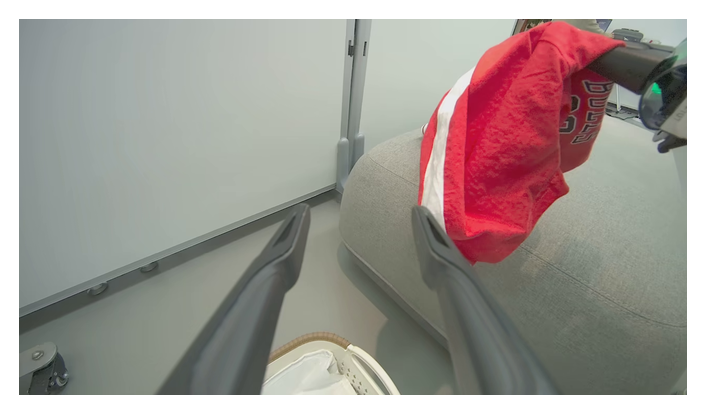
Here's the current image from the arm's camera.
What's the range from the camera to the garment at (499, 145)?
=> 190 millimetres
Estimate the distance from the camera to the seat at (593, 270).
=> 287 millimetres
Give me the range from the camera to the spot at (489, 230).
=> 196 millimetres
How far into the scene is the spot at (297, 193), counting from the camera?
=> 761 millimetres
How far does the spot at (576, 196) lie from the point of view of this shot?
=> 369 millimetres
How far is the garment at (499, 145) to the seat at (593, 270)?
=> 236 millimetres
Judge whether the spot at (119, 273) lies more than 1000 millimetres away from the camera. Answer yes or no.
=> No
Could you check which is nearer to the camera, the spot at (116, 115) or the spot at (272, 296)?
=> The spot at (272, 296)
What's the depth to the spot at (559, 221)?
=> 333 millimetres
